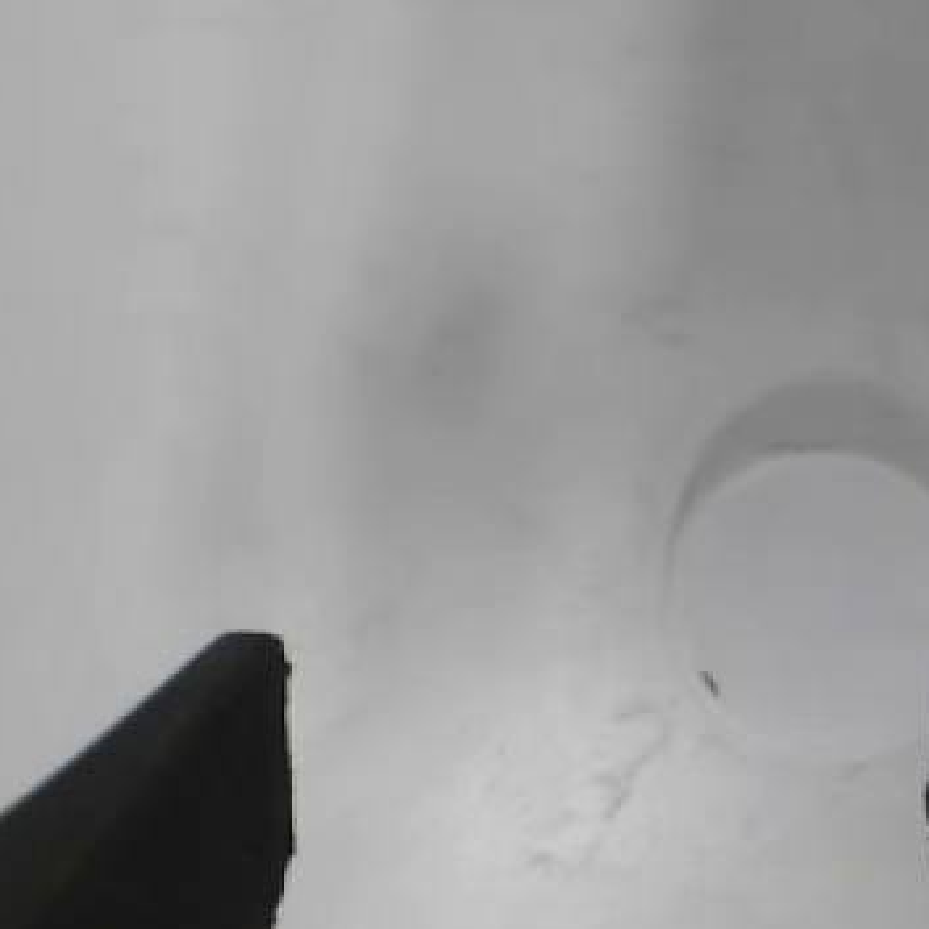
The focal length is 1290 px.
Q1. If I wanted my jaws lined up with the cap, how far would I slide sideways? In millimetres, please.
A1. 25 millimeters to the right

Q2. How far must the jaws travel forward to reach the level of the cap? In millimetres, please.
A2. 32 millimeters

